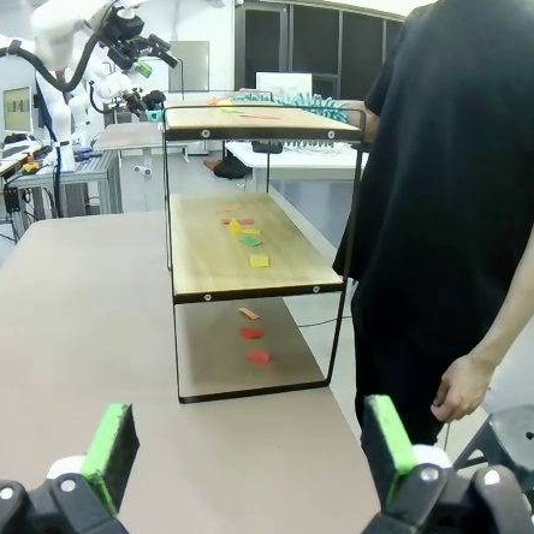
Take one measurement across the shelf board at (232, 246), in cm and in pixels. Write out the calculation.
True size ≈ 19.4 cm
Endpoints: (172, 249), (311, 244)
Apparent size = √((311 - 172)² + (249 - 244)²) = 139 px
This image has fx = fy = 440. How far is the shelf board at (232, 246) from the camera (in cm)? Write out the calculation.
Depth = focal length × true size / apparent size = 440 × 19.4 / 139 = 61.4 cm
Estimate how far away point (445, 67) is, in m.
0.479
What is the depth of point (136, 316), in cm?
74.8
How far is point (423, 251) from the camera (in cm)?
57.8
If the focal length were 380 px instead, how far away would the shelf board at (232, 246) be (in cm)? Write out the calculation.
Depth = focal length × true size / apparent size = 380 × 19.4 / 139 = 53.0 cm
